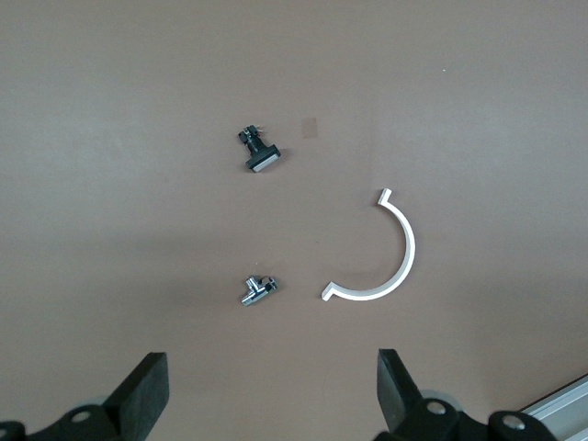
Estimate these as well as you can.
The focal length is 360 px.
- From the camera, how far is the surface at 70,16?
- 52.0 cm.
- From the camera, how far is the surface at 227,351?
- 57.6 cm.
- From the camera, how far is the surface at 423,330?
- 56.1 cm.
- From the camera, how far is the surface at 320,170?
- 53.6 cm.
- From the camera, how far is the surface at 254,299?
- 55.2 cm.
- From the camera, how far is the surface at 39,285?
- 57.2 cm.
